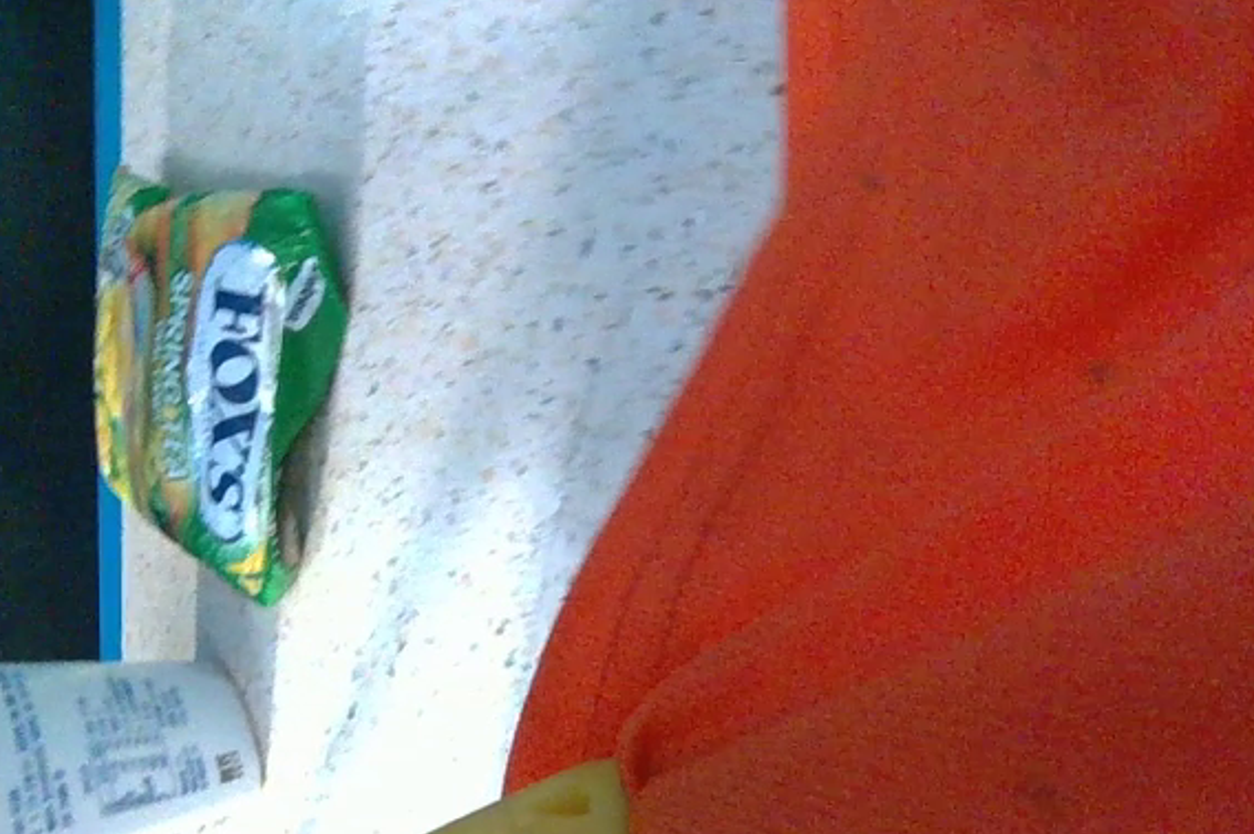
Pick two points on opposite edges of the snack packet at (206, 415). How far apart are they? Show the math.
Physical size ≈ 12.3 cm
Endpoints: (189, 552), (234, 193)
Size in pixels = √((234 - 189)² + (552 - 193)²) = 362 px
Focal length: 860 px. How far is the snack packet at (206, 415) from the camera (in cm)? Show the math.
Depth = focal length × physical size / size in pixels = 860 × 12.3 / 362 = 29.2 cm
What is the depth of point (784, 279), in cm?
15.9
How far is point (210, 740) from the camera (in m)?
0.292
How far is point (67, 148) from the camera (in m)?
0.454
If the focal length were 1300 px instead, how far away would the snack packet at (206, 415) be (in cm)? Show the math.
Depth = focal length × physical size / size in pixels = 1300 × 12.3 / 362 = 44.2 cm
